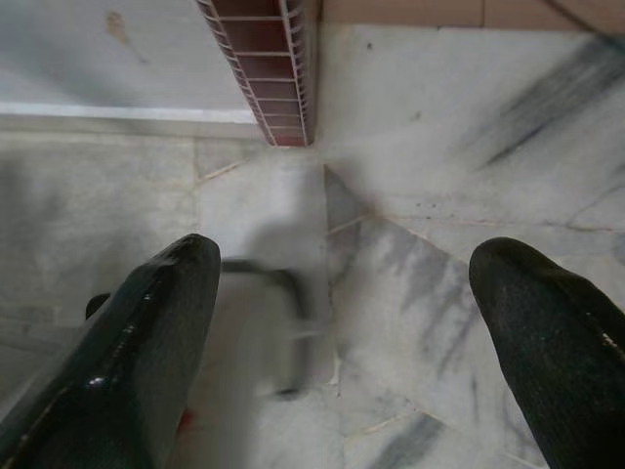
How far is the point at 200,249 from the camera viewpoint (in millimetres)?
91

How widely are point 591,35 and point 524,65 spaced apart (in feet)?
0.386

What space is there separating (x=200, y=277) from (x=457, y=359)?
0.618 m

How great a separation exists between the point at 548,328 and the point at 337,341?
0.572 metres

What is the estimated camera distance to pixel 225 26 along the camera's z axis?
28.3 centimetres

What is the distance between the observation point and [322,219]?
63.1 cm

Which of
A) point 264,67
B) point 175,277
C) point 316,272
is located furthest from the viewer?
point 316,272

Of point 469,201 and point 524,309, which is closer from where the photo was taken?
point 524,309

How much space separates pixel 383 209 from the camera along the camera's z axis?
0.631 m

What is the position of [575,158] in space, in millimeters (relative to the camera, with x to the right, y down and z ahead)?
(424, -116, 629)

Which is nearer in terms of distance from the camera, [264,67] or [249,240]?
[264,67]

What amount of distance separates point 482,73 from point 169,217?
55.8 cm

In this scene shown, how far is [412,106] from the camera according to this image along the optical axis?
635 millimetres

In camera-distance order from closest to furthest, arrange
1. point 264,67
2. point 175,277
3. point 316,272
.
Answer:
point 175,277, point 264,67, point 316,272

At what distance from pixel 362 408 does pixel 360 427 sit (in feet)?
0.094

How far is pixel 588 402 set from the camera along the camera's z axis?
0.204ft

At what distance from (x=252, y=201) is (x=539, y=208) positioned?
459 mm

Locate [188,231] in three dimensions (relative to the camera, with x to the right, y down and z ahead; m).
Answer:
(-0.197, 0.000, 0.636)

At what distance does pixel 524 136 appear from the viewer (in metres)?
0.632

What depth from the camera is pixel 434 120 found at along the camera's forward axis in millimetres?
635

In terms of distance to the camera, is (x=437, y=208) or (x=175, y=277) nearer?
(x=175, y=277)

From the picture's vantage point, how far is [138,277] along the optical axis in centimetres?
7.3

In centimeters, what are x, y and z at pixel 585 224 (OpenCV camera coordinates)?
(43.5, -1.1, 62.4)
